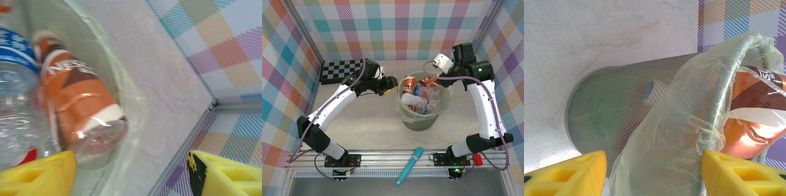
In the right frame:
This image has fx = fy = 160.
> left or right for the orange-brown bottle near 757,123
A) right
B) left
A
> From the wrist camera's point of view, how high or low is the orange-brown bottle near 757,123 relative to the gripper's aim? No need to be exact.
Up 1cm.
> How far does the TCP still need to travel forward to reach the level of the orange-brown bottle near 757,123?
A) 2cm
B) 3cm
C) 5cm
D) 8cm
A
